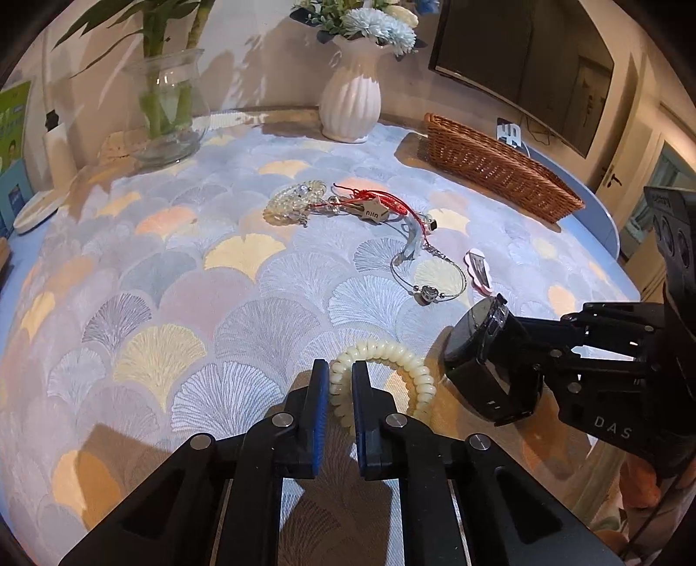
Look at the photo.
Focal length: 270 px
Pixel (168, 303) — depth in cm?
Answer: 14.1 centimeters
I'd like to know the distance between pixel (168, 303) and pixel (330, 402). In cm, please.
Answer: 11.3 centimeters
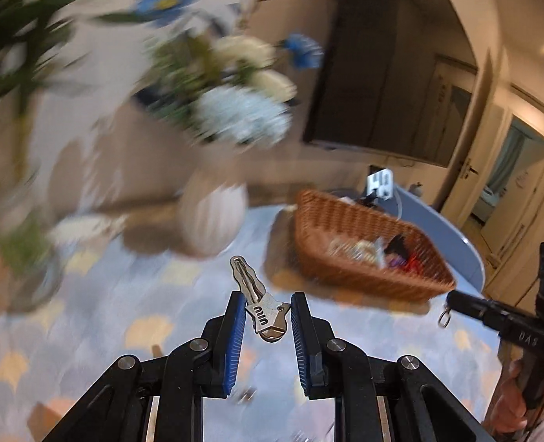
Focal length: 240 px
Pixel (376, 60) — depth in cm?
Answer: 32.0 centimeters
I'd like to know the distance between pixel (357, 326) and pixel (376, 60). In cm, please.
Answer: 42.3 centimeters
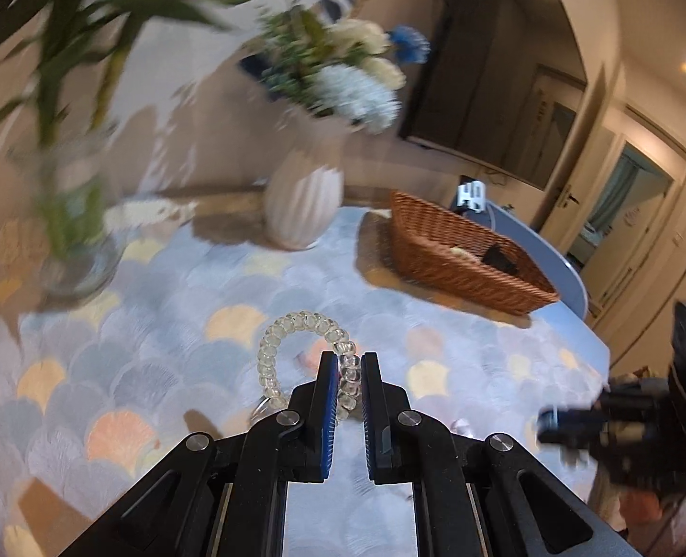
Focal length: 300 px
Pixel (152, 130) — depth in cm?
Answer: 26.7 centimeters
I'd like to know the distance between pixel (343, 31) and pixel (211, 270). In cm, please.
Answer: 29.0 centimeters
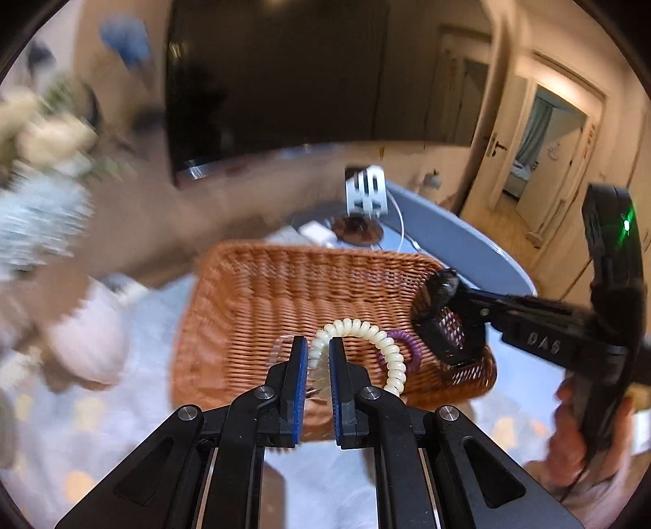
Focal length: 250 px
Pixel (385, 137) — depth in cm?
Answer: 33.4 centimeters
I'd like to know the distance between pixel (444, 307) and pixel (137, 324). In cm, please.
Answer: 31.7 centimeters
